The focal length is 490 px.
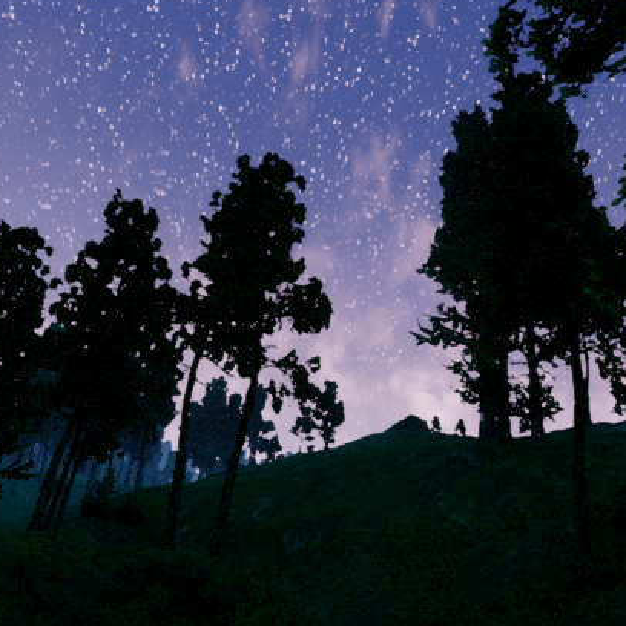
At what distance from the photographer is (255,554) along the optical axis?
37461 millimetres

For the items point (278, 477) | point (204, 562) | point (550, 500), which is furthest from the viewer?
point (278, 477)

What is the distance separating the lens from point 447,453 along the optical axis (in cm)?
5115

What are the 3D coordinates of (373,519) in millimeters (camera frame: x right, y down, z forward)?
(4789, 16423, 37298)

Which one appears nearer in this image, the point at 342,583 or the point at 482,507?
the point at 342,583

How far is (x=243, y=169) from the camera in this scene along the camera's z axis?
46.6m

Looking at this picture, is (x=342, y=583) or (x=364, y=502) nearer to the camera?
(x=342, y=583)

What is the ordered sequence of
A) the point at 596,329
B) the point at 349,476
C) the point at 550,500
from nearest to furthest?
the point at 550,500 → the point at 349,476 → the point at 596,329

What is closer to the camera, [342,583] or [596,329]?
[342,583]

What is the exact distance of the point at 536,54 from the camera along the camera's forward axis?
1017 centimetres

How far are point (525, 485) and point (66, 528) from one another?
49.8 meters

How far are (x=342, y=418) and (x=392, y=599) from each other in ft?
156

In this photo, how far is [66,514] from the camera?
217 feet

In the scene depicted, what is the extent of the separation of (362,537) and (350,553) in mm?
1566

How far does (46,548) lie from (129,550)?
17.8 ft

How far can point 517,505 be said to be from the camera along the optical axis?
3475 cm

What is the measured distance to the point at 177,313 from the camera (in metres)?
48.0

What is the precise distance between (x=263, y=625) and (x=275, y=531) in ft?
47.7

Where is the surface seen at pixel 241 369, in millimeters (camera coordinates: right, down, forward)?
(-6741, 5479, 45684)

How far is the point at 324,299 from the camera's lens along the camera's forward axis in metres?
43.4

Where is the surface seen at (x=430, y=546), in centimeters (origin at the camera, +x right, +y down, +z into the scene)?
(809, 1622, 3243)

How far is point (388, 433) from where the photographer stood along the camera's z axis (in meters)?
75.8

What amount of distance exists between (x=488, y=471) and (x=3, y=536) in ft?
127
